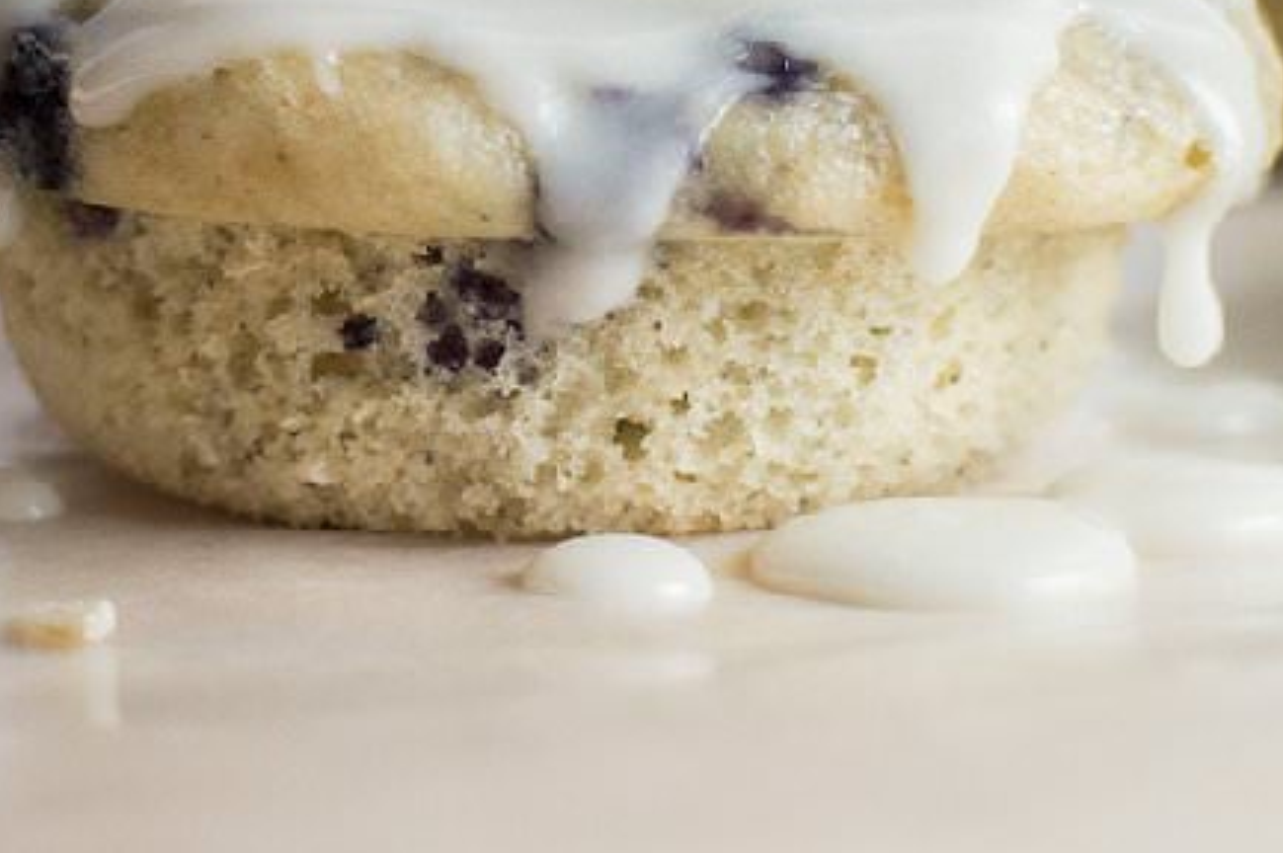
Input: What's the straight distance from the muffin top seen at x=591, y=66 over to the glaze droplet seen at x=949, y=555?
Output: 1.3 inches
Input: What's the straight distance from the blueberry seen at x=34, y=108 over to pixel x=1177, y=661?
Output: 2.9 inches
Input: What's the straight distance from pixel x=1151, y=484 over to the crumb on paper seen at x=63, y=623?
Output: 2.6 inches
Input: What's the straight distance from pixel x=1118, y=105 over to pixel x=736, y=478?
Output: 1.2 inches
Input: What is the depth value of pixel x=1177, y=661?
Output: 8.9 inches
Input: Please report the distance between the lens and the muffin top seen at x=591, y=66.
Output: 9.4 inches
